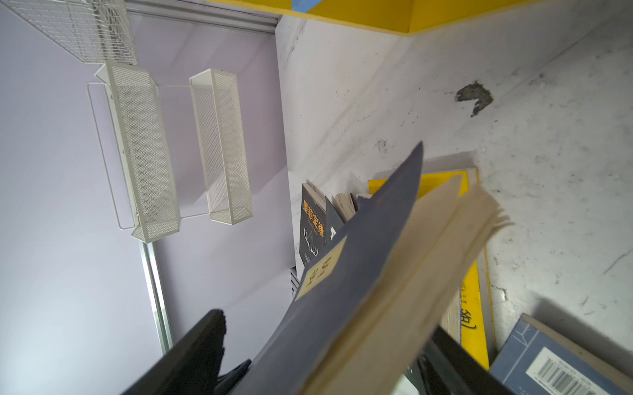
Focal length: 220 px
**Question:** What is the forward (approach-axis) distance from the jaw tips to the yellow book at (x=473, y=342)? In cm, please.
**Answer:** 6.6 cm

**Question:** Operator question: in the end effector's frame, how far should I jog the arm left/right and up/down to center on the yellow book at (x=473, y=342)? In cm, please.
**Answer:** Right 15.7 cm, down 12.9 cm

